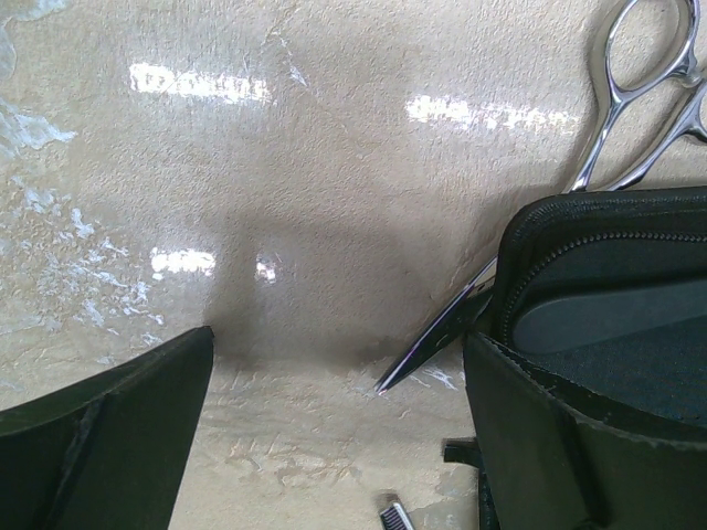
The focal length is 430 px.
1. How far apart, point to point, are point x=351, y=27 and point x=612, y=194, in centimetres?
My estimate is 8.6 centimetres.
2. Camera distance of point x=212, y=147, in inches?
Roughly 5.1 inches from the viewpoint.
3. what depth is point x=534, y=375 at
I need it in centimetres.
Depth: 10.1 centimetres.
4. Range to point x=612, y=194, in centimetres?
Point x=612, y=194 sits about 12.0 centimetres away.
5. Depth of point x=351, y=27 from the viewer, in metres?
About 0.118 metres.
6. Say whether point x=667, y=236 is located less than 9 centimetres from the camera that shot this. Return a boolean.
false
